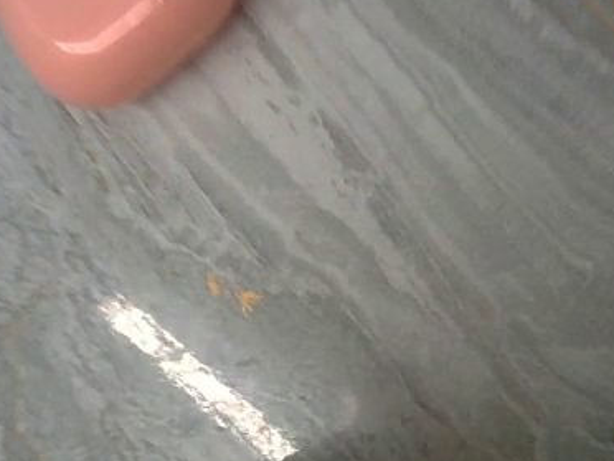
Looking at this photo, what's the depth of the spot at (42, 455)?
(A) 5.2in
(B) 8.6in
A
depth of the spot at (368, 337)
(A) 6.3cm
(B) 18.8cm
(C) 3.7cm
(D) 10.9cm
D
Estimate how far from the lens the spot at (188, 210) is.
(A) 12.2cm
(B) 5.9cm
A
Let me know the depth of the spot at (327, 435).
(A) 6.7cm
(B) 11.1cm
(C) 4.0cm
B
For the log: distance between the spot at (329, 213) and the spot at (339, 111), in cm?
1.8cm
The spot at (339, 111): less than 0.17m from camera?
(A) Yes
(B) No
A
